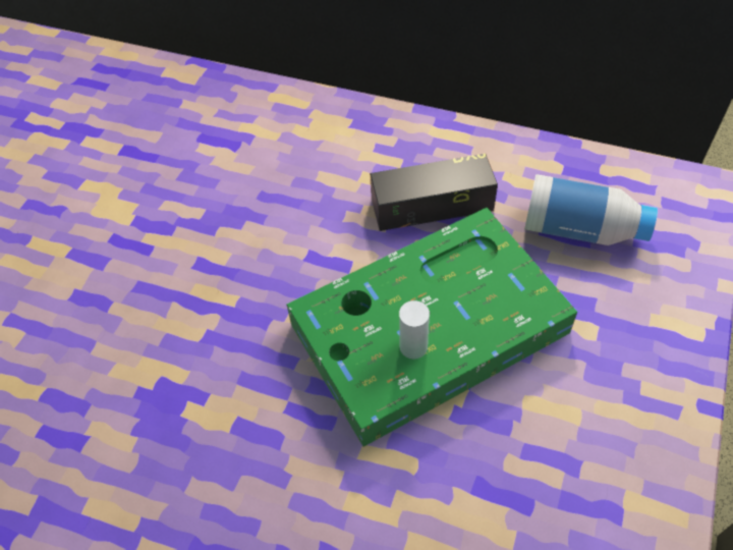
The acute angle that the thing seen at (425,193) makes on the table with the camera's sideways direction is 11°.
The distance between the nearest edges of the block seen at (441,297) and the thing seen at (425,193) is 20 mm.
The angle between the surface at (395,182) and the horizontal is 0°.
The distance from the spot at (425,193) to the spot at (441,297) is 109 mm.
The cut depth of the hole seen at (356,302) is 27 mm.
